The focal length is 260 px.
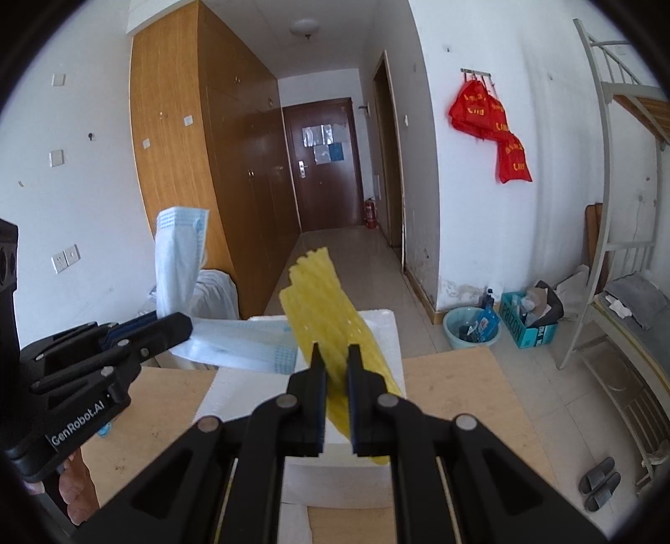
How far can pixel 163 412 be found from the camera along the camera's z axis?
34.6cm

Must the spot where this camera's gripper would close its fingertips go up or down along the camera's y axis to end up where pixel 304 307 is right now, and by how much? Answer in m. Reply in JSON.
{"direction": "up", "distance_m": 0.027}

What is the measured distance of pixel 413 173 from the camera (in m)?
1.623

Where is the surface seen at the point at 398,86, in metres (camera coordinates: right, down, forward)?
(0.448, -1.425, 1.404)

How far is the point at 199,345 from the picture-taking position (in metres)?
0.136

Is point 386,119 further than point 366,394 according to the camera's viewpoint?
Yes

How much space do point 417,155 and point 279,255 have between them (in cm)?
173.9

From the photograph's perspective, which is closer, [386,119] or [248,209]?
[248,209]

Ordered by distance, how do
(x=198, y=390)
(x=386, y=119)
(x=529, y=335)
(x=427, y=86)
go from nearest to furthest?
(x=198, y=390), (x=427, y=86), (x=529, y=335), (x=386, y=119)

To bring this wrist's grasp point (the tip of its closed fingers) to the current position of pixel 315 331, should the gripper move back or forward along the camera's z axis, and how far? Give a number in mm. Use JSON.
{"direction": "back", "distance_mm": 26}

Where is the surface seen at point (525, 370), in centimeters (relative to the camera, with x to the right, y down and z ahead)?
(105.9, 47.9, 108.7)

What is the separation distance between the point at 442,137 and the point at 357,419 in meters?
1.394

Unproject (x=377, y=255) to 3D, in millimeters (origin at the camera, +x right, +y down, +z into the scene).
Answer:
(457, -326, 2809)

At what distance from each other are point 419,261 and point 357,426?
6.136 ft

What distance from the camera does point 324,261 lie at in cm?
11.1

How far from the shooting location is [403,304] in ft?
6.178

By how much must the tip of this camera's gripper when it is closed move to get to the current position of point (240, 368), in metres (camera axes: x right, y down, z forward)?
(-0.058, 0.013, 0.010)

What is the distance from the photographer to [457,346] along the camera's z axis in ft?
4.250

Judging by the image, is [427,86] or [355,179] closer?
[427,86]

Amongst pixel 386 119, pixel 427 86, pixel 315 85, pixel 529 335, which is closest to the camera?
pixel 427 86

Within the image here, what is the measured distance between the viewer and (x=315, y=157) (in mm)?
3452

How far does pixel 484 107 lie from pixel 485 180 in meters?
0.420

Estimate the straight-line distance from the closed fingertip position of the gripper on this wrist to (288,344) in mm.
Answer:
34

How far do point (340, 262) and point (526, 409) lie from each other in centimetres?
224.3

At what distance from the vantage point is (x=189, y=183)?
1.282 metres

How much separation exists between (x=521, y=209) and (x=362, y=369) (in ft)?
5.491

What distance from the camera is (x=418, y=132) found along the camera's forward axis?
1305 millimetres
